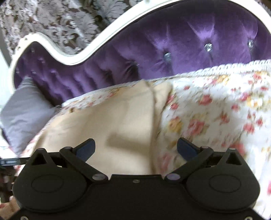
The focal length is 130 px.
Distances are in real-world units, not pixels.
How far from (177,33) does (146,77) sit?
13.0cm

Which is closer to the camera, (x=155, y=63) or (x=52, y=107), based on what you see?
(x=155, y=63)

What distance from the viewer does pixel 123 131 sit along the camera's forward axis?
183 millimetres

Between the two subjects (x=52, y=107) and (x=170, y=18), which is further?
(x=52, y=107)

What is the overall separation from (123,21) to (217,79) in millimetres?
259

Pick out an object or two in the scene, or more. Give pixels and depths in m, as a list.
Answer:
- floral bedspread (220, 110): 0.145 m

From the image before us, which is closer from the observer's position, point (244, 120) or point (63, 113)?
point (244, 120)

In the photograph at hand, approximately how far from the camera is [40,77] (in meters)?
0.523

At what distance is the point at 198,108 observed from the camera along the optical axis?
168mm

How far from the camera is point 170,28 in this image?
8.30 inches

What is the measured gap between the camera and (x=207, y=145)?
0.397 feet

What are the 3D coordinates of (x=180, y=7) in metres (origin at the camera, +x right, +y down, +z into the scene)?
(0.087, -0.210, 0.178)

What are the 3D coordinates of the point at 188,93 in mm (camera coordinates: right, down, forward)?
(87, -32, 201)

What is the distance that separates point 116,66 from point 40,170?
0.324 m

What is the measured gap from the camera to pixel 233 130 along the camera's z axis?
11.4cm

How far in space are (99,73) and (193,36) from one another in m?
0.299

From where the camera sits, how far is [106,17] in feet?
1.041

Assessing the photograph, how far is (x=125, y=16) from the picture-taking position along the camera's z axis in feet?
0.833
